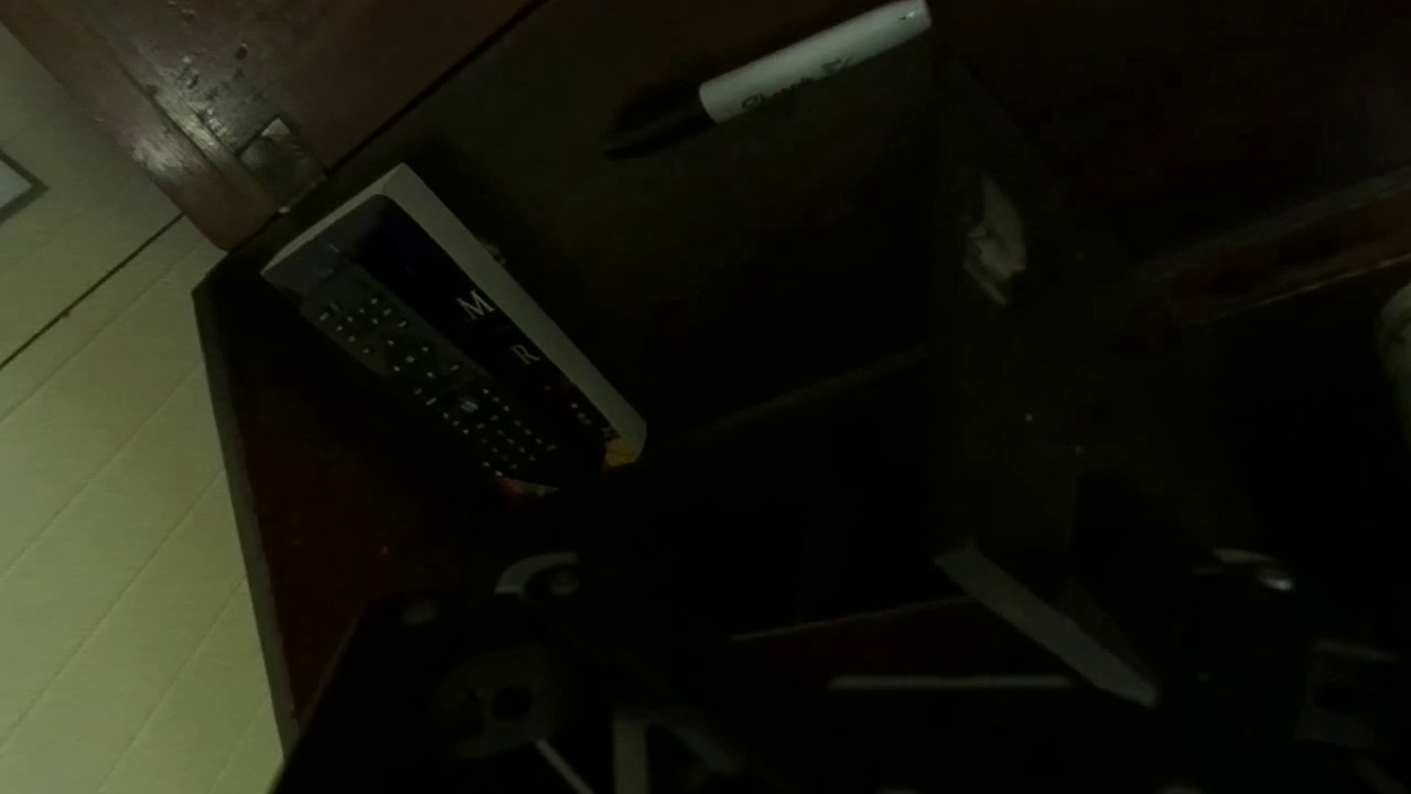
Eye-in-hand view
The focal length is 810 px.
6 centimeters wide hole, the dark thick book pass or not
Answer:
no
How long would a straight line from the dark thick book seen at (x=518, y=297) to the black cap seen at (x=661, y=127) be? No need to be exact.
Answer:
About 13 centimeters.
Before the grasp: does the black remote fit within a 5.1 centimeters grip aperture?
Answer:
no
